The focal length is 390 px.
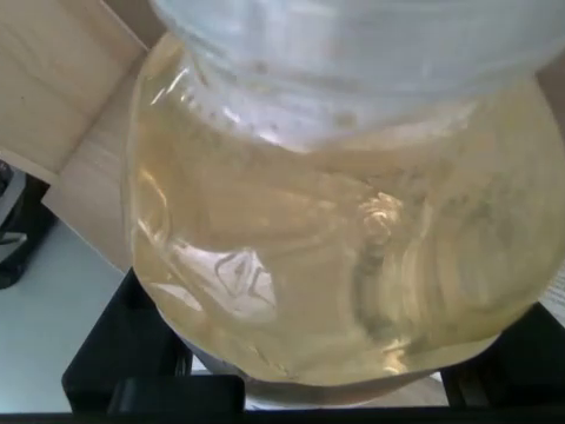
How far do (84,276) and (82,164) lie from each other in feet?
3.73

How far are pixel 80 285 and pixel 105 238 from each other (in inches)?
48.24

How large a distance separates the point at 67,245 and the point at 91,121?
1.26 metres

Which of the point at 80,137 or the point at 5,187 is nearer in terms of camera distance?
the point at 80,137

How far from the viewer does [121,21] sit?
0.62m

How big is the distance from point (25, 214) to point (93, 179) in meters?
1.38

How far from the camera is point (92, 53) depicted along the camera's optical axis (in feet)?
2.06

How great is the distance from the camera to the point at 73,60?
0.61 meters

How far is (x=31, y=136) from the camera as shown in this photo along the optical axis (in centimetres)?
61.7

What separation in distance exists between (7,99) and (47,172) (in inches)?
5.39

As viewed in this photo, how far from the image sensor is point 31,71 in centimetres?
57.7

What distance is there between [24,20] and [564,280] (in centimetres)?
73.4

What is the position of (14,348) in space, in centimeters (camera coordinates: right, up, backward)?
(-113.6, -57.8, -157.2)

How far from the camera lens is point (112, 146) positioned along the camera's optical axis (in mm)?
627

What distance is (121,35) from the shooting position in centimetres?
65.0

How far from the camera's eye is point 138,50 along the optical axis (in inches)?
26.73

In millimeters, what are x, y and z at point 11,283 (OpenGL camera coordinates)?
(-1253, -330, -1713)

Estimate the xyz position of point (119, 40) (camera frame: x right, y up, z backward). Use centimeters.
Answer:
(-28.2, 29.7, -65.0)

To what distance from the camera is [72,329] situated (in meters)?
1.50
